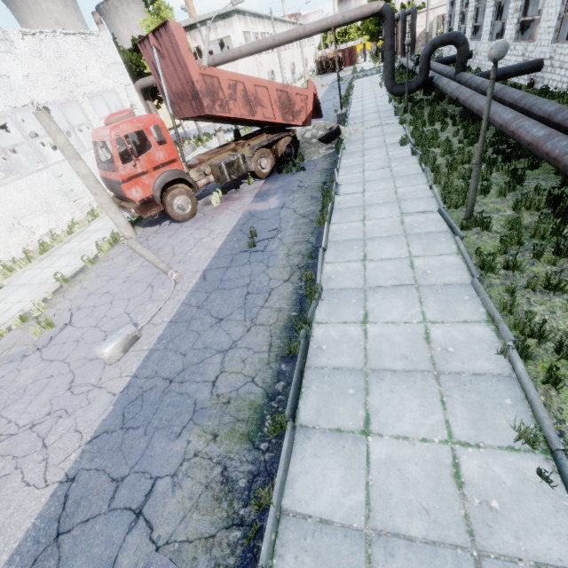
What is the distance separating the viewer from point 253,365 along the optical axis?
16.8ft

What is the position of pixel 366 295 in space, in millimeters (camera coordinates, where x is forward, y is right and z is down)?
(5816, 1699, 245)

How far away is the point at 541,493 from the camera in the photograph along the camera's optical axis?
296cm

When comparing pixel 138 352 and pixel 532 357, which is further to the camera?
pixel 138 352

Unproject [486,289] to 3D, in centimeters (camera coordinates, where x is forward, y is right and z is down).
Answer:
(522, 373, 11)

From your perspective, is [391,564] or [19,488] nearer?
[391,564]

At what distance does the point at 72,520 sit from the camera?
382cm

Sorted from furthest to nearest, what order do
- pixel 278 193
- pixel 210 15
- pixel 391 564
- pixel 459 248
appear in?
pixel 210 15 → pixel 278 193 → pixel 459 248 → pixel 391 564

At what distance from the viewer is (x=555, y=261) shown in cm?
523

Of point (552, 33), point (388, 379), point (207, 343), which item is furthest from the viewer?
point (552, 33)

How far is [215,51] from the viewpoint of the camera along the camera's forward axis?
2564 inches

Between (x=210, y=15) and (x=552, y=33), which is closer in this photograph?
(x=552, y=33)

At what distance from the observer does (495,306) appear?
4891 millimetres

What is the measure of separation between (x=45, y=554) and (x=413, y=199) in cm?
1028

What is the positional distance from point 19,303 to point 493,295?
1308 cm

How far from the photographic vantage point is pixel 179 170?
10477 mm

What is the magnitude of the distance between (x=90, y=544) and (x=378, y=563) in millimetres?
3468

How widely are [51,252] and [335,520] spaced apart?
1453 cm

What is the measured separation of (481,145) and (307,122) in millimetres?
9459

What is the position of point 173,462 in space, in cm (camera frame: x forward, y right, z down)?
(410, -160, 258)

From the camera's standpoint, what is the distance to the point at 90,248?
455 inches

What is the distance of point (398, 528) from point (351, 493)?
0.54 meters

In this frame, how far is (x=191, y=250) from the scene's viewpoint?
9.33m
